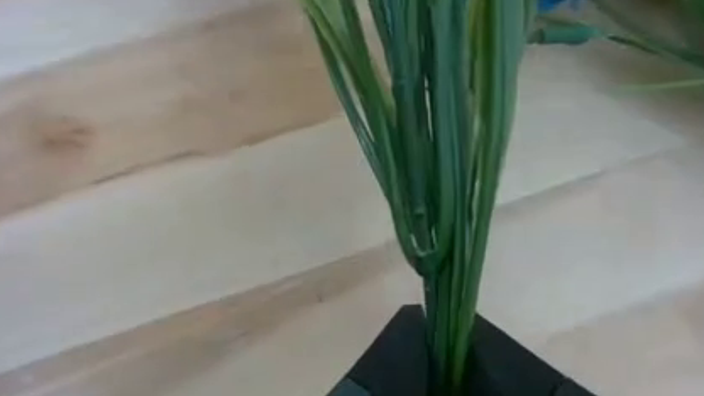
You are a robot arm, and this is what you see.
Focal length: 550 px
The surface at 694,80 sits 0.187 metres from the camera.
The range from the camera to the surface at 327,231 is 0.185 metres.
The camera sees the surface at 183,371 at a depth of 0.176 metres.
